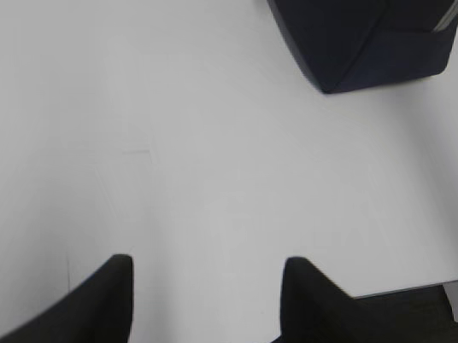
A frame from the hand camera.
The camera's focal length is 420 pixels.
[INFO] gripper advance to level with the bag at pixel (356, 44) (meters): 0.320
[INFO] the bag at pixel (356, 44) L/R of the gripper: right
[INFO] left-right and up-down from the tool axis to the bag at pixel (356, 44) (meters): 0.139 right, 0.058 up
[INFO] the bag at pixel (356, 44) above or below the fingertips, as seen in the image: above
